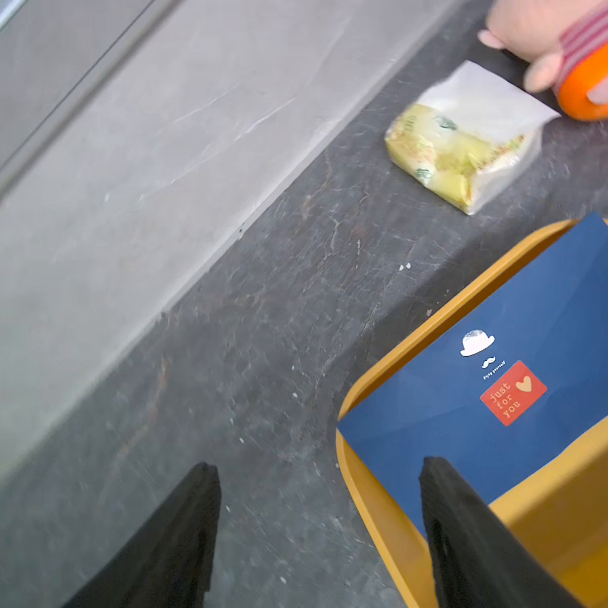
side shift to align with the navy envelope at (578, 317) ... right 0.163 metres
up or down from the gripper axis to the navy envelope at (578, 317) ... down
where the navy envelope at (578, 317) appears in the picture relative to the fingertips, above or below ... above
